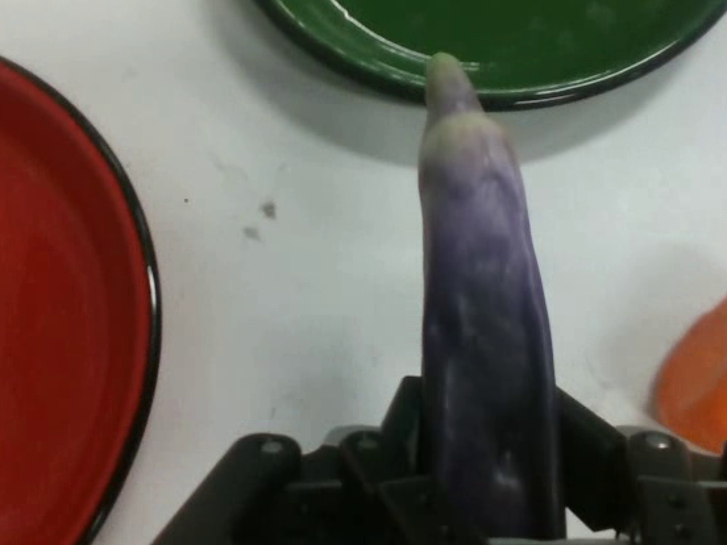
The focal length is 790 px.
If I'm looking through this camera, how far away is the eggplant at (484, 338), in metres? approximately 0.155 m
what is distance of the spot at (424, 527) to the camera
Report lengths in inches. approximately 4.0 in
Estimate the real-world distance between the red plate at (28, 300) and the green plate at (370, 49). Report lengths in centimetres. approximately 16.6 cm
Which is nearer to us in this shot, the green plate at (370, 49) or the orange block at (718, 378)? the orange block
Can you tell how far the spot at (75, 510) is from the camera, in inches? approximately 10.2 in
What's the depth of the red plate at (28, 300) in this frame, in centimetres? approximately 30.4 cm
